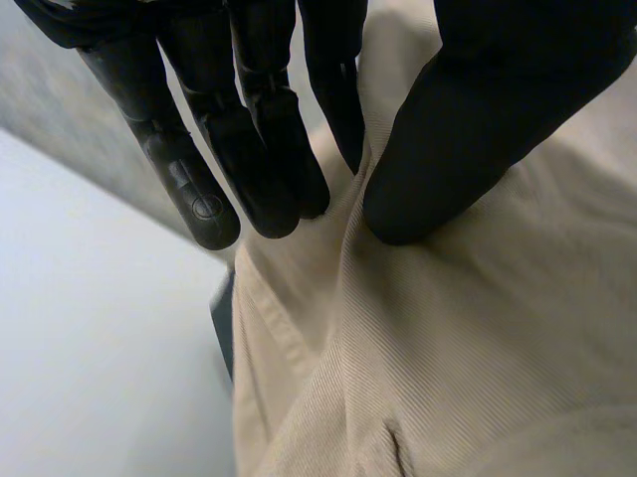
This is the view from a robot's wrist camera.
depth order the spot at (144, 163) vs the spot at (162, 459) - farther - the spot at (144, 163)
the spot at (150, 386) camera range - 15.0 in
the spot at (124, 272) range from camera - 16.7 in
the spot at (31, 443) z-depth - 12.1 in
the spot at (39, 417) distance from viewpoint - 12.6 in
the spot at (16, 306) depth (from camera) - 13.7 in
